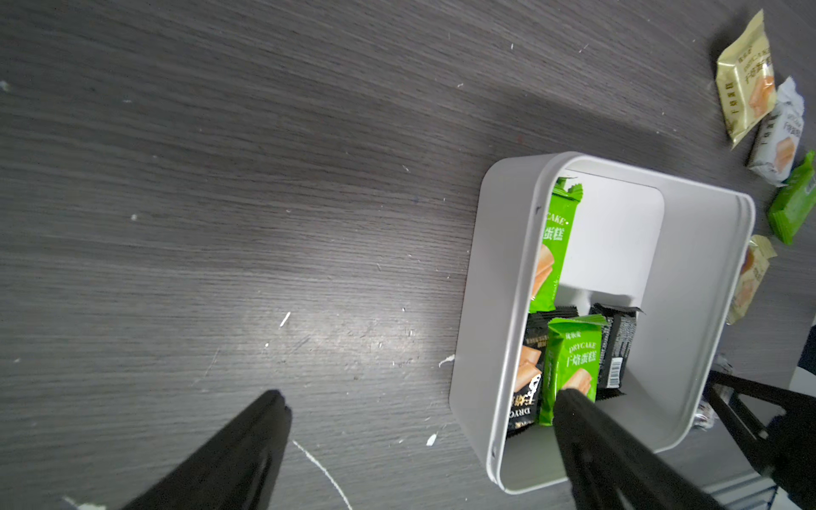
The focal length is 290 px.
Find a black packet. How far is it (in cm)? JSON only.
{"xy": [621, 315], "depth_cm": 22.4}
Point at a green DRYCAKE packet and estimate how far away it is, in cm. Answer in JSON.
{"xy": [573, 342], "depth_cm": 18.7}
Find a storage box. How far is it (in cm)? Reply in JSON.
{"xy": [661, 230], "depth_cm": 24.8}
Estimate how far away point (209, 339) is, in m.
0.149
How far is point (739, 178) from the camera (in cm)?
28.4
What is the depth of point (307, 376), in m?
0.170
